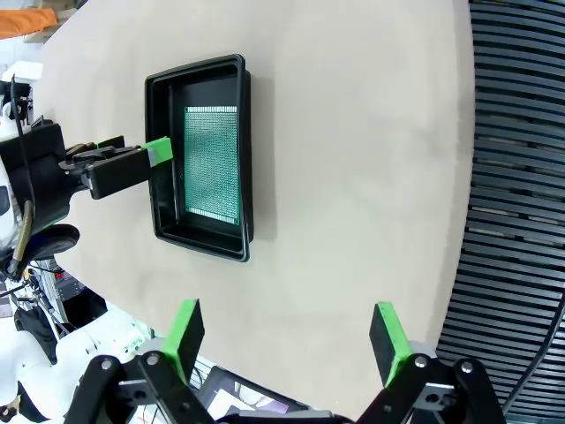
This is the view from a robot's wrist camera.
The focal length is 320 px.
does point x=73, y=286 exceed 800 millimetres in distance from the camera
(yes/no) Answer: Yes.
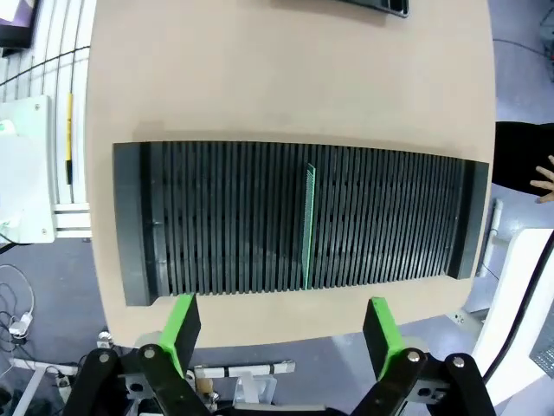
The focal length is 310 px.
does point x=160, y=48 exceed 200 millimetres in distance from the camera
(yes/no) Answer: Yes.
